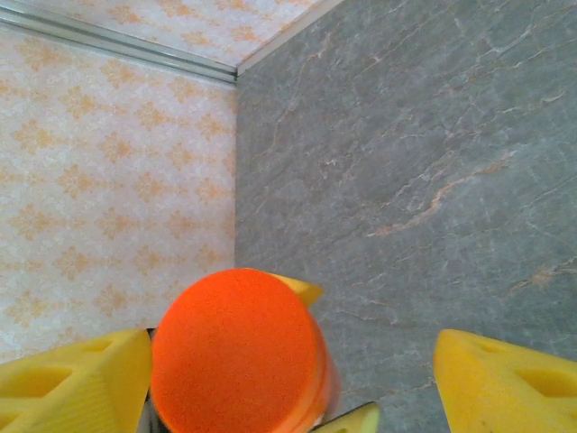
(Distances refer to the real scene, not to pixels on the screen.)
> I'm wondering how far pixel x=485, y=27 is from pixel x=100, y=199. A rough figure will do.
It's about 25 inches.
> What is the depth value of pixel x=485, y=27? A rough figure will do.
Close to 13 inches.
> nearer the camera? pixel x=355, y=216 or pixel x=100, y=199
It's pixel x=355, y=216.
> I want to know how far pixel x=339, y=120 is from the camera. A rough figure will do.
About 19 inches.
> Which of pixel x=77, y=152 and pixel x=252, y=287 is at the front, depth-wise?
Pixel x=252, y=287 is closer.
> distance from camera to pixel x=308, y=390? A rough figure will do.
Estimated at 4 inches.
